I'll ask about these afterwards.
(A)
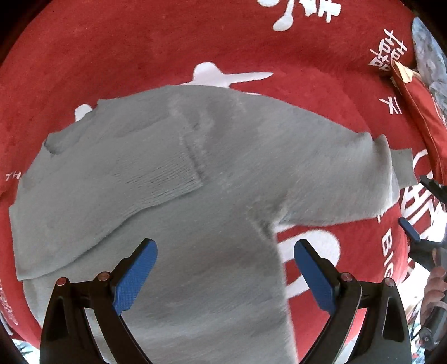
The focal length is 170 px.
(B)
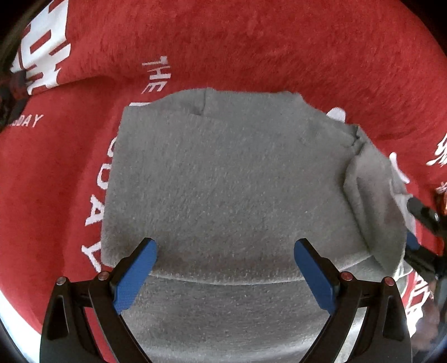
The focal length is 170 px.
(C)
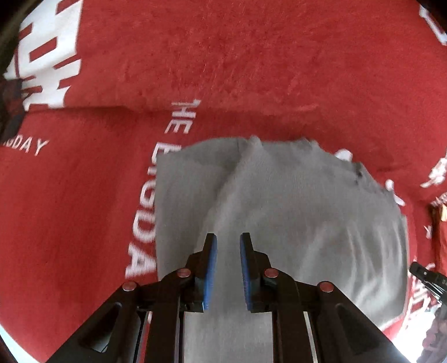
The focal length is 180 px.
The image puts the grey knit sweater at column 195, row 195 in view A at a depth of 155 mm.
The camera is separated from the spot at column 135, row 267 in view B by 77 mm.
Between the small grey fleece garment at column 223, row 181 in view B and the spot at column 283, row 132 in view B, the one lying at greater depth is the spot at column 283, row 132 in view B.
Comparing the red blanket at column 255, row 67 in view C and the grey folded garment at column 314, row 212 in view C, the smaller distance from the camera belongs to the red blanket.
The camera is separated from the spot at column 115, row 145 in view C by 179 mm.
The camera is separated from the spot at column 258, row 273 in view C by 73 mm.
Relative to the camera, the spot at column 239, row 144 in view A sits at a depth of 171 mm.
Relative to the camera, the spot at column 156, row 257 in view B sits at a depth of 107 mm.
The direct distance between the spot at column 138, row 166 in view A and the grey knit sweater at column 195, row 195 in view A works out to 63 mm.
